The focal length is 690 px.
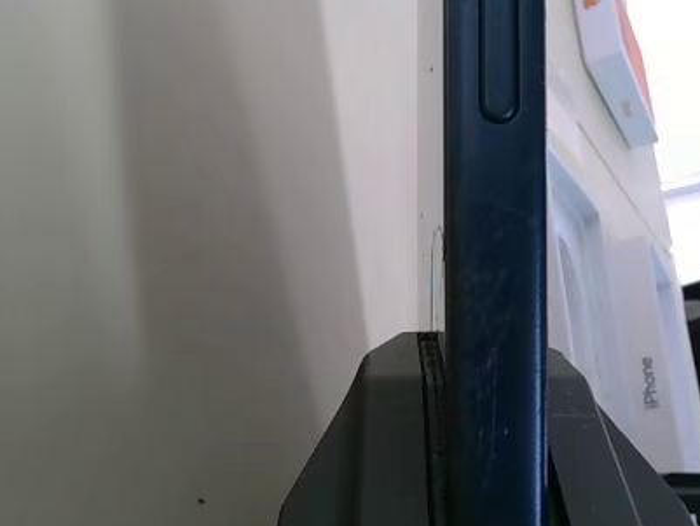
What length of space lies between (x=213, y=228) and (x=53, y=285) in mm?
33

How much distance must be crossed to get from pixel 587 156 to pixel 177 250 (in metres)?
0.369

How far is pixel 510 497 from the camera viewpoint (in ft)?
0.189

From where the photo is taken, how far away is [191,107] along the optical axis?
122 millimetres

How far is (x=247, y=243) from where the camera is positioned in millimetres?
126

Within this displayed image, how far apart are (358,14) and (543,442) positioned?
152 mm

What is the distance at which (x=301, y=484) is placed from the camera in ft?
0.225

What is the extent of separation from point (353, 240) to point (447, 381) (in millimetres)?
97

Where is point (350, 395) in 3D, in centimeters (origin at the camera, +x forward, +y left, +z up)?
(8.3, 0.0, -1.6)

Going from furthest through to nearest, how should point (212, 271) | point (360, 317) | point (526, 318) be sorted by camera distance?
point (360, 317), point (212, 271), point (526, 318)

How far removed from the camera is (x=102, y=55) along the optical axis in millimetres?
108

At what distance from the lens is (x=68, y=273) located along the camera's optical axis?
9.3cm

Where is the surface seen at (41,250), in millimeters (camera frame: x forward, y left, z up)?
(91, 40, 1)

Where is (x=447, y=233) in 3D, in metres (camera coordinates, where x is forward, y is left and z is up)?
(0.063, -0.009, 0.003)

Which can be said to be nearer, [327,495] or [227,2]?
[327,495]

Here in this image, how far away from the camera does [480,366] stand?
60 millimetres

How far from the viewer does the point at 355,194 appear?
0.162m

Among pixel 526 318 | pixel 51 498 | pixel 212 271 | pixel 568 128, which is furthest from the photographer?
pixel 568 128

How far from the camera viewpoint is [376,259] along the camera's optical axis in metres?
0.164

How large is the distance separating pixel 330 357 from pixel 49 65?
0.072 m

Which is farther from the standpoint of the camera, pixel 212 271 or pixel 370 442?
pixel 212 271

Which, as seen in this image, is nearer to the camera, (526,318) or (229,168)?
(526,318)
